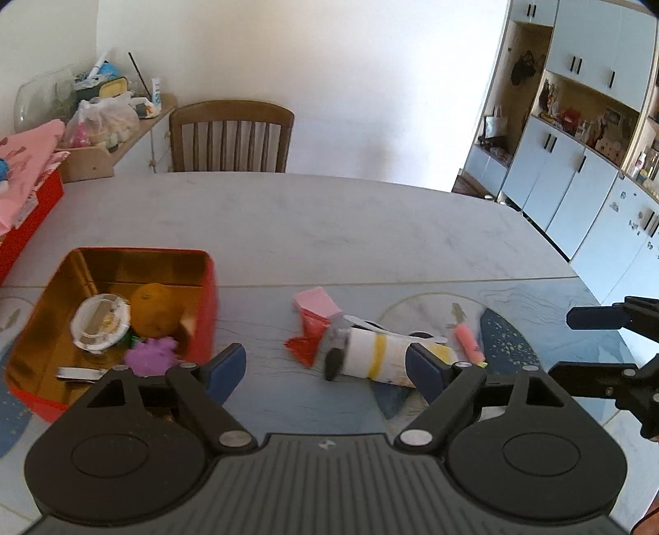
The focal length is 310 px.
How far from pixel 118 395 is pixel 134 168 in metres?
0.762

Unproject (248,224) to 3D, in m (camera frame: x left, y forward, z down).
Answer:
(0.114, 0.442, -0.075)

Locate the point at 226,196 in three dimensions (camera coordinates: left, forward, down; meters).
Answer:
(0.167, 0.489, -0.131)

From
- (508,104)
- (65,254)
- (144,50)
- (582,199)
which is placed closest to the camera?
(65,254)

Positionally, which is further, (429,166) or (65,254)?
(429,166)

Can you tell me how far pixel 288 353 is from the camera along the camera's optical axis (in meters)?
0.295

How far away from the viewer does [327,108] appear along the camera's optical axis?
3.515 ft

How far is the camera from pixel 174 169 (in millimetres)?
1011

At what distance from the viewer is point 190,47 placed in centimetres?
79.3

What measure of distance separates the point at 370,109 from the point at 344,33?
333 millimetres

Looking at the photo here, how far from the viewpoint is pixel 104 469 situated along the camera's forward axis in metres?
0.039

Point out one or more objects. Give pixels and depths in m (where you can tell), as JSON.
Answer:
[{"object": "open red tin", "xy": [208, 313]}, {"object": "pink highlighter", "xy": [468, 340], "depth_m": 0.324}, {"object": "pink note block", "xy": [317, 303], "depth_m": 0.343}, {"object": "red wrapper", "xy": [307, 342], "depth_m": 0.289}]

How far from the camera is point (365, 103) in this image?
1.081 m

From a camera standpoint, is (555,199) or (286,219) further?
(555,199)

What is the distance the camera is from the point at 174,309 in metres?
0.252

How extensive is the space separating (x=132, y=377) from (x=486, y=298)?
0.439 m

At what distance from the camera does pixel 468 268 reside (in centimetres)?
45.0

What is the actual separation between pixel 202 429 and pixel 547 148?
2.695 m
